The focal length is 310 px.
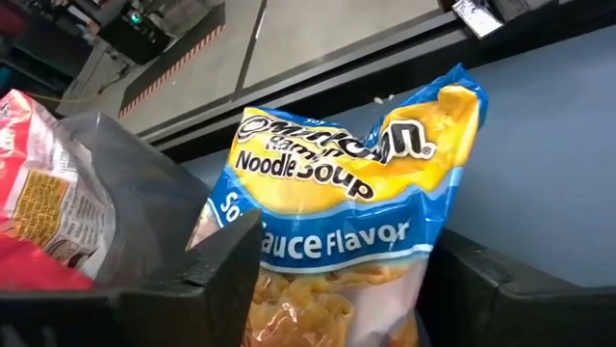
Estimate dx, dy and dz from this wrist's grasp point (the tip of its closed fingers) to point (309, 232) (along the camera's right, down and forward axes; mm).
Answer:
(-10, -1, -18)

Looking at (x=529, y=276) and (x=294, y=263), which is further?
(x=294, y=263)

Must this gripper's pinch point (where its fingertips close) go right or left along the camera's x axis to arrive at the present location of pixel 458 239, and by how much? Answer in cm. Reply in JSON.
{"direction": "right", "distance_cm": 2.8}

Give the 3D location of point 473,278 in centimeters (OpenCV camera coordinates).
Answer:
(3.5, 2.2, 6.5)

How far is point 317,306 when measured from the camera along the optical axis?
0.086 meters

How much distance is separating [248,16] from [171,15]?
131.5cm

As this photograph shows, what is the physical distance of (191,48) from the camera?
2.679 m

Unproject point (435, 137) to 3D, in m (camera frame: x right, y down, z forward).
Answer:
(0.036, -0.010, 0.087)

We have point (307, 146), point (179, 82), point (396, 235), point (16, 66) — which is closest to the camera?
point (396, 235)

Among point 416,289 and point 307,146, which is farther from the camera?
point 307,146

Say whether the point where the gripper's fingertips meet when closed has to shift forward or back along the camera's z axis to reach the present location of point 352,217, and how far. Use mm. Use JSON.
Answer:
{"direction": "back", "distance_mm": 23}

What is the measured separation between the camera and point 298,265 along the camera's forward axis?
0.092 meters

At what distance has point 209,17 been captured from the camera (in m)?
2.749

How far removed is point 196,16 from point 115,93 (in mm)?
1298

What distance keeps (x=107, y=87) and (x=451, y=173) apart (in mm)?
4487

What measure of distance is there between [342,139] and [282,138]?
0.022m

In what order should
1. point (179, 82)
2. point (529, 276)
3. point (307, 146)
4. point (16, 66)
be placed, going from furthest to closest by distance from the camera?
point (16, 66)
point (179, 82)
point (307, 146)
point (529, 276)

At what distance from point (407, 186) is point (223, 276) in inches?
2.03

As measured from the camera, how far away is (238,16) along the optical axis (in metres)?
2.391

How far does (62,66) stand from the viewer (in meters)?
4.304

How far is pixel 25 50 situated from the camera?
3981 mm

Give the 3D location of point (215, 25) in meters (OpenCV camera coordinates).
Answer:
(-0.762, -1.212, 2.585)

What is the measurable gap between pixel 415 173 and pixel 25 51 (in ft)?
18.209

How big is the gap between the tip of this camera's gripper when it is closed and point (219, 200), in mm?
44

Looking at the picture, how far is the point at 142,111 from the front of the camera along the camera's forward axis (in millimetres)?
2707

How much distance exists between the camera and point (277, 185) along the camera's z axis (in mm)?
103

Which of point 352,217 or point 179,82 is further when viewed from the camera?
point 179,82
